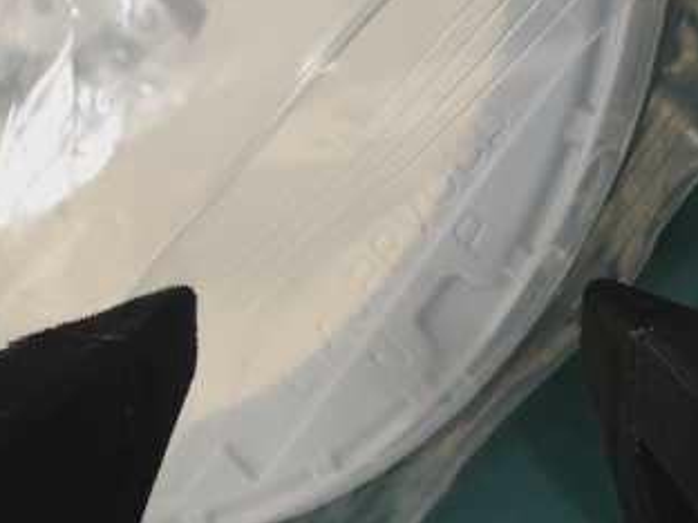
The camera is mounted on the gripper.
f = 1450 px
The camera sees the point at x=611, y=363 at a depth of 13.8 cm.
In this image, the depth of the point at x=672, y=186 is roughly 17.3 cm.
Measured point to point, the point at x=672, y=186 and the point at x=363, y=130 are 4.2 cm apart.
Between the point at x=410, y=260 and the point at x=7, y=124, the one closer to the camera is the point at x=410, y=260.
